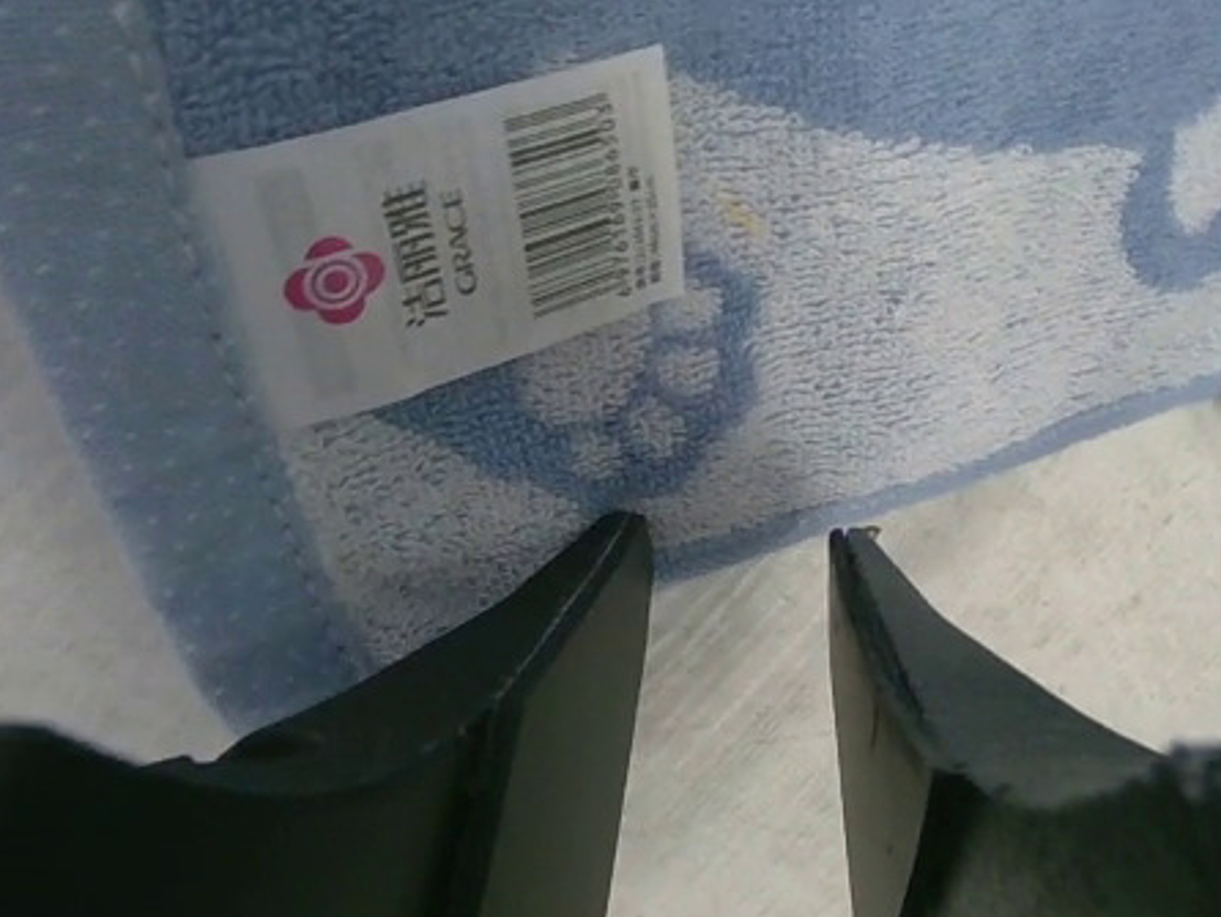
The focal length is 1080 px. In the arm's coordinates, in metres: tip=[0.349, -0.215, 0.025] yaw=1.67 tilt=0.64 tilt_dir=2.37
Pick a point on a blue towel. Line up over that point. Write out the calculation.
Blue towel: at (1112, 83)
Where the gripper would land: (706, 517)
Gap right in the picture ≈ 0.061 m
Gap up in the picture ≈ 0.056 m
Picture right, in the arm's axes = (cos(yaw), sin(yaw)) = (cos(1.67), sin(1.67)) = (-0.099, 0.995)
Picture up, in the arm's axes = (-sin(yaw), cos(yaw)) = (-0.995, -0.099)
Move = gap right × picture right + gap up × picture up = 0.061 × (-0.099, 0.995) + 0.056 × (-0.995, -0.099) = (-0.062, 0.055) m
New position = tip + move = (0.349, -0.215) + (-0.062, 0.055) = (0.287, -0.160) m
Distance to move = √((-0.062)² + 0.055²) = 0.083 m
Lined up before moving (within 0.02 m)? 0.083 ≥ 0.02, so no
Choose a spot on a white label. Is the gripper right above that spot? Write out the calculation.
White label: at (412, 247)
Where the gripper would land: (706, 517)
Gap right in the picture ≈ -0.036 m
Gap up in the picture ≈ 0.047 m
Picture right, in the arm's axes = (cos(yaw), sin(yaw)) = (cos(1.67), sin(1.67)) = (-0.099, 0.995)
Picture up, in the arm's axes = (-sin(yaw), cos(yaw)) = (-0.995, -0.099)
Move = gap right × picture right + gap up × picture up = -0.036 × (-0.099, 0.995) + 0.047 × (-0.995, -0.099) = (-0.043, -0.040) m
New position = tip + move = (0.349, -0.215) + (-0.043, -0.040) = (0.306, -0.255) m
Distance to move = √((-0.043)² + (-0.040)²) = 0.059 m
Lined up (within 0.02 m)? 0.059 ≥ 0.02, so no
